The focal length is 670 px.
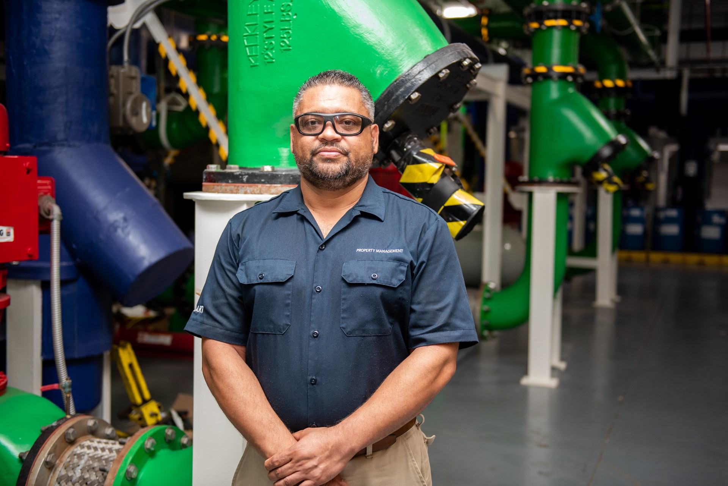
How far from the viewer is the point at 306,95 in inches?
61.4

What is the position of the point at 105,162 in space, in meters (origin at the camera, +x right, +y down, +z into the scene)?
(-1.07, -0.33, 2.75)

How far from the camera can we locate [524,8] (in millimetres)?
4906

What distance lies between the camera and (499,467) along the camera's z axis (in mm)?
3203

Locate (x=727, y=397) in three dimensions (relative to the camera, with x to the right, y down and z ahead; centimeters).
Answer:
(239, 102, 437)

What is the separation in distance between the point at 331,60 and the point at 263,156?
364 mm

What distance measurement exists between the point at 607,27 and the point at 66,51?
5929mm

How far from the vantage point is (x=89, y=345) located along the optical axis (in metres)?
2.79

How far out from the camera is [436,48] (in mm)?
1925

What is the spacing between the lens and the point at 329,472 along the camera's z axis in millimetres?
1392

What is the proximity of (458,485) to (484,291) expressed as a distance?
6.06ft

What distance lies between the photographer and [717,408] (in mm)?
4145

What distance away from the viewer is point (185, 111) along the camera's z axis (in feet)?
17.1

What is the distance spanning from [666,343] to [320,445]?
208 inches

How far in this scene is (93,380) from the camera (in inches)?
113

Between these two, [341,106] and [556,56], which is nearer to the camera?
[341,106]

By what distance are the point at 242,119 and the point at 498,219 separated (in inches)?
151

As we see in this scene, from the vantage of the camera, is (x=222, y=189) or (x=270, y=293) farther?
(x=222, y=189)

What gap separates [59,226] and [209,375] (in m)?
1.12

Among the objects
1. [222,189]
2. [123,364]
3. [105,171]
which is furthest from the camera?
[123,364]

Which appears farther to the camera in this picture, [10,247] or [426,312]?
[10,247]

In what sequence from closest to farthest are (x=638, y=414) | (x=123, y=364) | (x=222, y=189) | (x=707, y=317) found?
(x=222, y=189)
(x=123, y=364)
(x=638, y=414)
(x=707, y=317)

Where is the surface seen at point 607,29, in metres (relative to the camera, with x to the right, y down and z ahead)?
(2.58, -2.27, 7.07)
